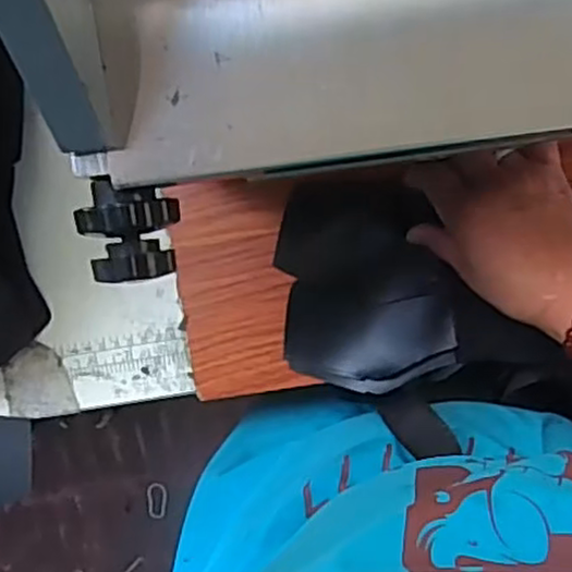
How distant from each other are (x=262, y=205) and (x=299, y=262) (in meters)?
0.051

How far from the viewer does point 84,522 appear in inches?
52.68

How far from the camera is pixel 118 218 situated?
0.351 meters

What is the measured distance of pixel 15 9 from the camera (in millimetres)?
283

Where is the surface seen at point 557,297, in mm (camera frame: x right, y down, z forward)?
(153, 7, 420)

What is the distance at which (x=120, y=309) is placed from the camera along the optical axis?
0.547 metres

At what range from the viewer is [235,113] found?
0.330m

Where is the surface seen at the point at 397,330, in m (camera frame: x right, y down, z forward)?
(0.075, 0.030, 0.505)

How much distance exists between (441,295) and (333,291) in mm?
71

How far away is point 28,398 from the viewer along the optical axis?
1.833ft

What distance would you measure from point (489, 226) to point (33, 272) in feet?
1.022

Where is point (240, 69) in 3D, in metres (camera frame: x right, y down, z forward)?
(-0.018, -0.090, 0.329)

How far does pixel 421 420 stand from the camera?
398mm

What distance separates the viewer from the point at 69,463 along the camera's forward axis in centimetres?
132.9

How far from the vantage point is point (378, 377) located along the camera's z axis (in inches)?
19.97

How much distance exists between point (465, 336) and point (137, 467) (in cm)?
94.3

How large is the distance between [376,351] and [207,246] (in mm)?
134

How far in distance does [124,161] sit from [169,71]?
4.2cm
